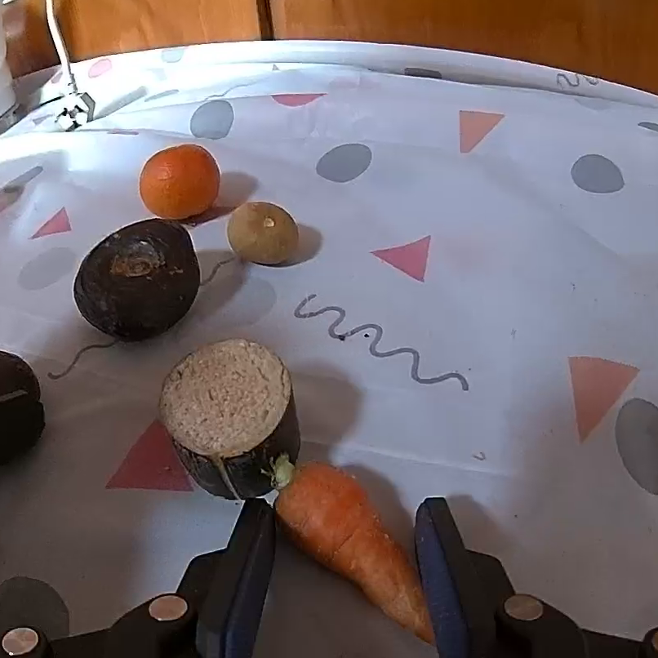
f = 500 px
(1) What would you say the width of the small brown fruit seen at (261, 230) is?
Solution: About 2.8 cm.
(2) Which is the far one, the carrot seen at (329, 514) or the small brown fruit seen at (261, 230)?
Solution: Probably the small brown fruit.
